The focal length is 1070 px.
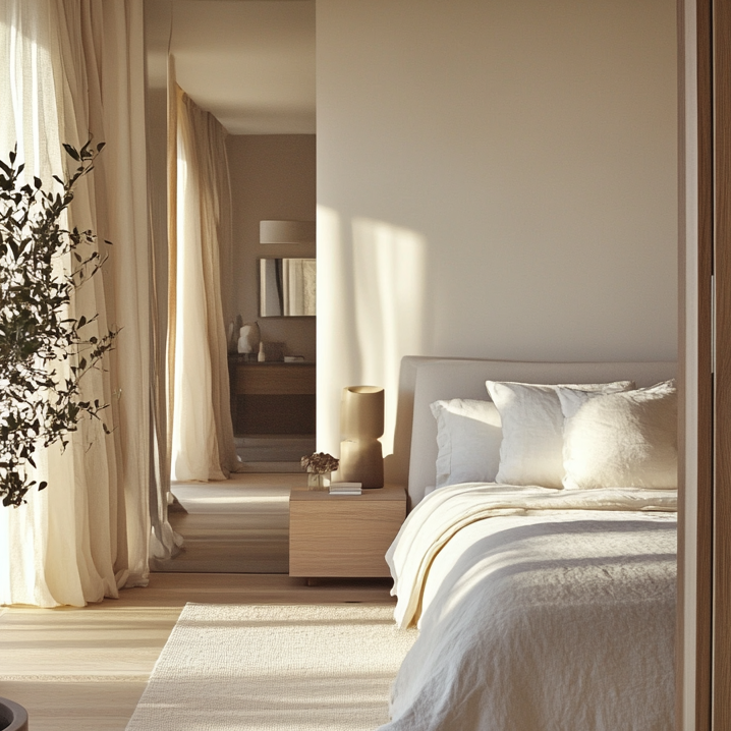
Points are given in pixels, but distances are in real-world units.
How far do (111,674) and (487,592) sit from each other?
1.38 metres

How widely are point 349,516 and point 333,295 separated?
1.07 m

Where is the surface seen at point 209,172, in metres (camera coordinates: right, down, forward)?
(-0.75, -0.93, 5.06)

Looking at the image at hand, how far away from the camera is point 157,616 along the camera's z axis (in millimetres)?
4293

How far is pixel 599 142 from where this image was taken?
16.5 ft

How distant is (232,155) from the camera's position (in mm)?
5039

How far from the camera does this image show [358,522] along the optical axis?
4.62 m

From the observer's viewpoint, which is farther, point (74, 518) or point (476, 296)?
point (476, 296)

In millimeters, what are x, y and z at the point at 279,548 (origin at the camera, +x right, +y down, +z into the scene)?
(-410, 867, 5065)

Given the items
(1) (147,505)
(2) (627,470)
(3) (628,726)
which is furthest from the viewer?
(1) (147,505)

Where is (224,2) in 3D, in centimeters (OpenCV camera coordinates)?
(-68, -174, 506)

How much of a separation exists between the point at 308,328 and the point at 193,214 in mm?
785

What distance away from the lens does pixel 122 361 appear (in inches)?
190

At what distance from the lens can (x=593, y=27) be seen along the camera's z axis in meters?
5.00

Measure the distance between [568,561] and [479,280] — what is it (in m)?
2.17

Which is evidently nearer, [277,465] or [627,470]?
[627,470]

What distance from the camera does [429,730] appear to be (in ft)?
8.97

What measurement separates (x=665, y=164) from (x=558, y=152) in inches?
19.7

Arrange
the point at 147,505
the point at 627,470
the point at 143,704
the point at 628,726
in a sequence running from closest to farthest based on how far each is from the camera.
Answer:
1. the point at 628,726
2. the point at 143,704
3. the point at 627,470
4. the point at 147,505

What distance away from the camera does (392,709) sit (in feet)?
10.4

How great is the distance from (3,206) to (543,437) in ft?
7.32

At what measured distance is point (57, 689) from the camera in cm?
341

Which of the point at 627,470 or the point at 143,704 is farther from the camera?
the point at 627,470
